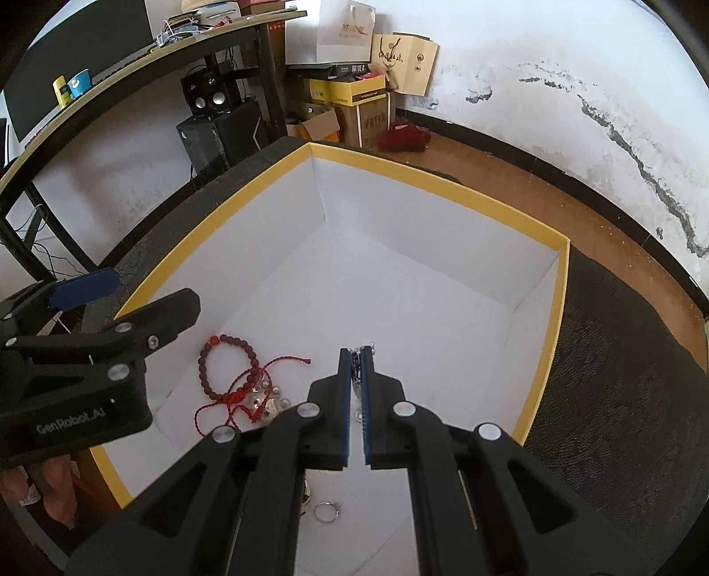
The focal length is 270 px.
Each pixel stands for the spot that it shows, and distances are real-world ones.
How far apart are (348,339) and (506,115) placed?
1.42m

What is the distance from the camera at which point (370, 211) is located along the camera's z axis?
0.26 metres

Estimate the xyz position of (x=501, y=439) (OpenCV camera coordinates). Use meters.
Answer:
(0.041, 0.042, 0.060)

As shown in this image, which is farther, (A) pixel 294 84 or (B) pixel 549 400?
(A) pixel 294 84

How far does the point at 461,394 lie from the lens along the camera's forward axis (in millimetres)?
200

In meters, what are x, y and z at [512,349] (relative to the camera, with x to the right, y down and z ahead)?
(0.122, 0.046, 0.184)

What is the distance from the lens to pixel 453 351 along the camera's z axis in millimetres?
221

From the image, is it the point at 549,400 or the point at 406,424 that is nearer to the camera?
the point at 406,424

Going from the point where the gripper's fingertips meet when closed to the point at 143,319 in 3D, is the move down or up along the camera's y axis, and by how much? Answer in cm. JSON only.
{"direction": "up", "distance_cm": 2.5}

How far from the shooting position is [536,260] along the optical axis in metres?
0.17

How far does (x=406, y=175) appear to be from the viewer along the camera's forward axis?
0.651 feet

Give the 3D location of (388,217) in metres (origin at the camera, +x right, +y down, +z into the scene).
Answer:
(0.030, -0.068, 0.247)

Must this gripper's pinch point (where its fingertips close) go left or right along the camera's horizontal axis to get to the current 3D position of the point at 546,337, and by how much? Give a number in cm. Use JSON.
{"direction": "right", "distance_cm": 10.5}

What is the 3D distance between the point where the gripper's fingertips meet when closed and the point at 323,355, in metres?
0.10

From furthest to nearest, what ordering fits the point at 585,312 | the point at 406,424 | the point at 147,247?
the point at 147,247, the point at 585,312, the point at 406,424

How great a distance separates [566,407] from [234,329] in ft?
1.09

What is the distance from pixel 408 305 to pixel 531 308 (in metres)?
0.11

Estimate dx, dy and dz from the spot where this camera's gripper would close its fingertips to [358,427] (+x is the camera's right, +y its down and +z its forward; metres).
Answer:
(0.000, 0.070, 0.064)

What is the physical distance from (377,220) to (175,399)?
269mm

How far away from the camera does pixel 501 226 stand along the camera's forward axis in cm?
17.7

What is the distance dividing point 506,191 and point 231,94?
1208mm

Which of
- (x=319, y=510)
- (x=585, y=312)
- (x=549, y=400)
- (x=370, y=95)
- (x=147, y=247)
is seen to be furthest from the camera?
(x=370, y=95)

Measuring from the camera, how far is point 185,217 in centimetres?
35.6

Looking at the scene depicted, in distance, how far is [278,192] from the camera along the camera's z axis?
0.23 m

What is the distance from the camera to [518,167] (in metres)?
1.16

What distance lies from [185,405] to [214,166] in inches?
40.61
